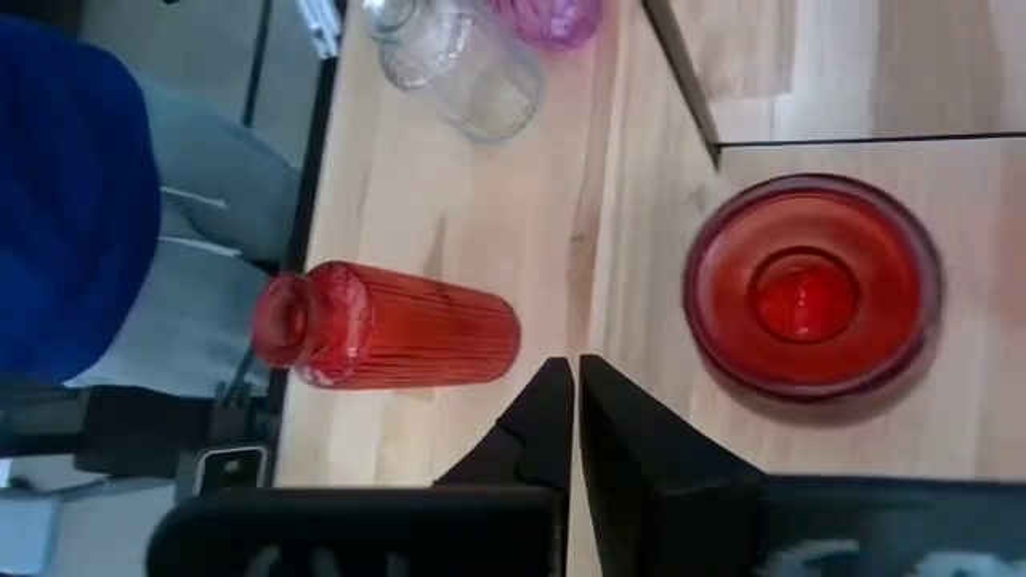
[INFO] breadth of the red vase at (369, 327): 4.8 centimetres
